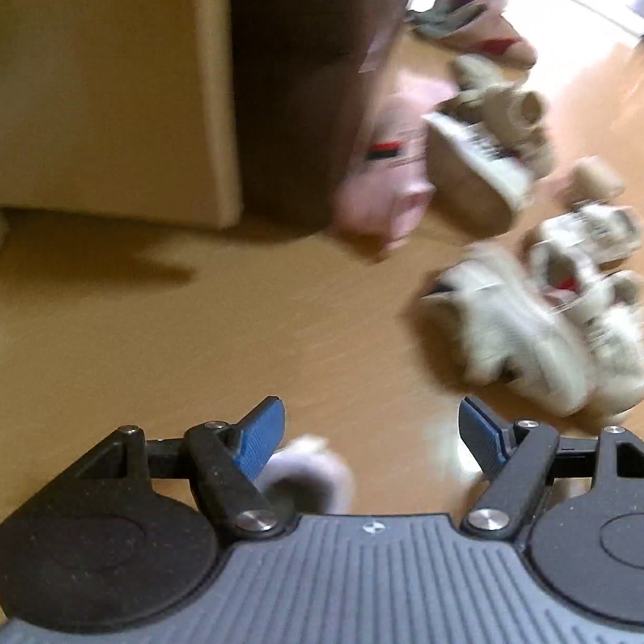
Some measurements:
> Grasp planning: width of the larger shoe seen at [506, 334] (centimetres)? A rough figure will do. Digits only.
9
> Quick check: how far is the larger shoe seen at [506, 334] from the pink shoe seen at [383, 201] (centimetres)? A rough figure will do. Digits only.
15
